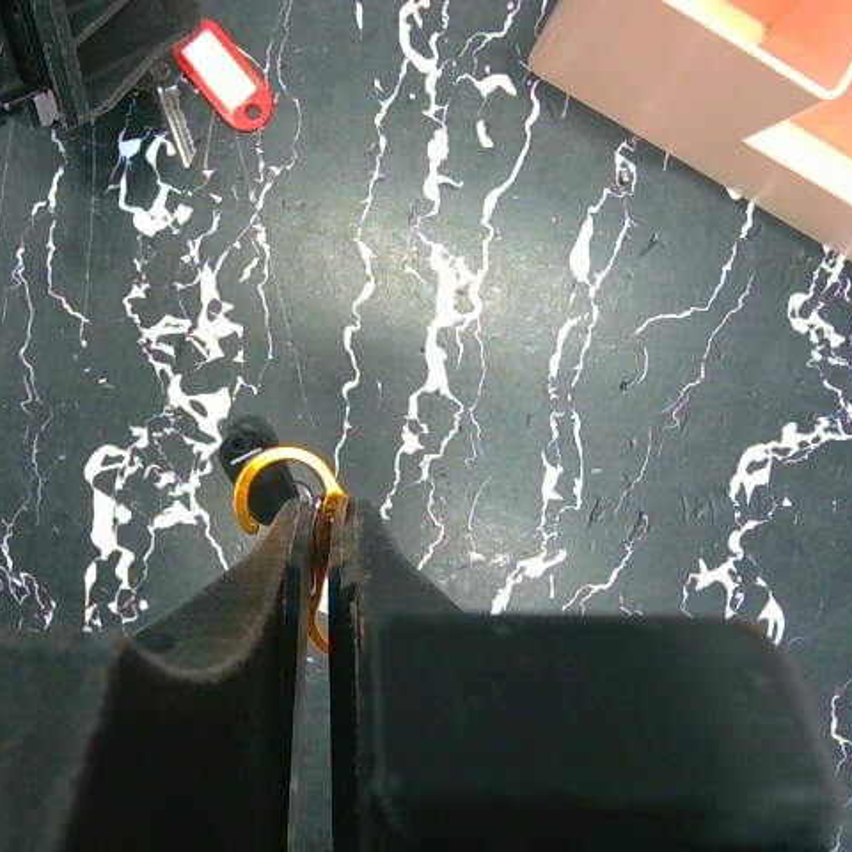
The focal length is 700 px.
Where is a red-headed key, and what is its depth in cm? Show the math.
Position in the image: (212, 61)
Edges: (206, 95), (247, 61)
Span in the image = √((247 - 206)² + (95 - 61)²) = 53 px
Real span ≈ 2.1 cm
Distance = focal length × real span / span in the image = 700 × 2.1 / 53 = 27.7 cm
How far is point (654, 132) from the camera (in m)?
0.280
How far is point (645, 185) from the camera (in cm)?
29.3
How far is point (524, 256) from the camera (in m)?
0.297
